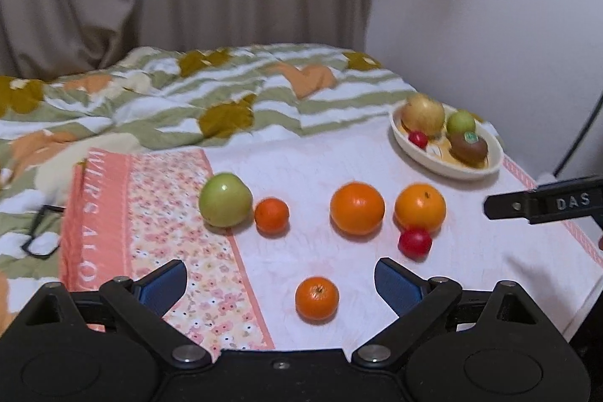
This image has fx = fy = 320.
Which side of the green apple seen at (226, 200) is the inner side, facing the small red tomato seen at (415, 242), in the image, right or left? right
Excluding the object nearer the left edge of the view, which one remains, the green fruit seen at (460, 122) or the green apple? the green fruit
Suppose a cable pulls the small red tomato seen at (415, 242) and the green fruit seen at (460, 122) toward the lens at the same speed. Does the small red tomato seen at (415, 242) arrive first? yes
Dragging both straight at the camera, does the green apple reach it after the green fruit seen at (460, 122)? no
